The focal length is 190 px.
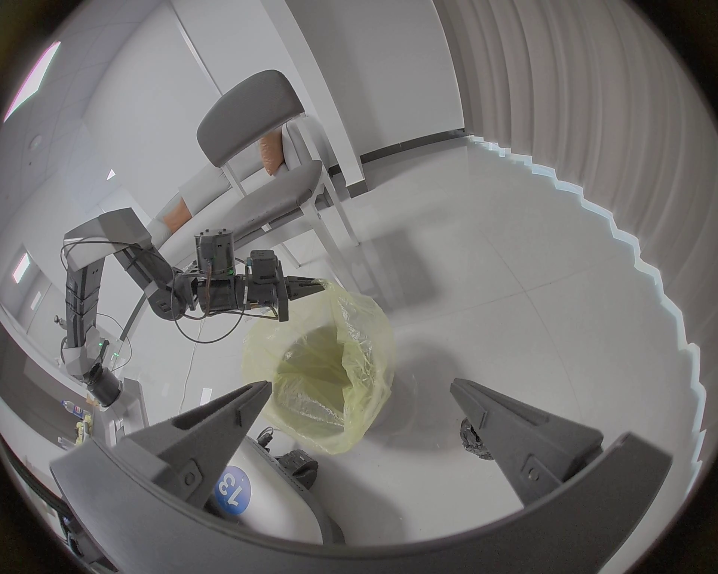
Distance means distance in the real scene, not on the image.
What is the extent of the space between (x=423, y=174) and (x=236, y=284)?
1373mm

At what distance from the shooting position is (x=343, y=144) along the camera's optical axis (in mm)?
1035

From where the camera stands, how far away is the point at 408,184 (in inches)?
45.79

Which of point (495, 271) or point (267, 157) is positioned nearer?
point (495, 271)

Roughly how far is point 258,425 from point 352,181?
1411 millimetres

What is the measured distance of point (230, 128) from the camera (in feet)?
1.520

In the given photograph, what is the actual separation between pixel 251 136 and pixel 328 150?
131.2 centimetres

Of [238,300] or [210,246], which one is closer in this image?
[210,246]

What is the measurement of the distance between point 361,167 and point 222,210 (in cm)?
112.2

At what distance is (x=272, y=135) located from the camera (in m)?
0.897

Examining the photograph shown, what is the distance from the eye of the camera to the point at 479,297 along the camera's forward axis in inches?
21.42

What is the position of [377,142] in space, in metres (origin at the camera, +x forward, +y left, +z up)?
(1.585, -0.189, 1.393)

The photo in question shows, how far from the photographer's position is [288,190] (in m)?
0.404

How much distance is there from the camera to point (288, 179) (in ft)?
1.636

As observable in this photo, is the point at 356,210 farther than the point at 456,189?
Yes

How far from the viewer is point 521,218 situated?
2.169 feet

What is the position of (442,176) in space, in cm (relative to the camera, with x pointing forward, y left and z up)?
(108.3, -54.5, 71.4)

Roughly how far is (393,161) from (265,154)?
1092 mm

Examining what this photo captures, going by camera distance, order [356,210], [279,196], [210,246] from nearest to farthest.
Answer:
[210,246] < [279,196] < [356,210]

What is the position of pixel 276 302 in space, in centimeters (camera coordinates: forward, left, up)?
(27.4, 12.1, -2.1)

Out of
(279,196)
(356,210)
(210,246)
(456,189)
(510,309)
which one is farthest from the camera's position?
(356,210)

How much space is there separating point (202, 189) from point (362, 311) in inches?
84.07

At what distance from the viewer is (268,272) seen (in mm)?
264
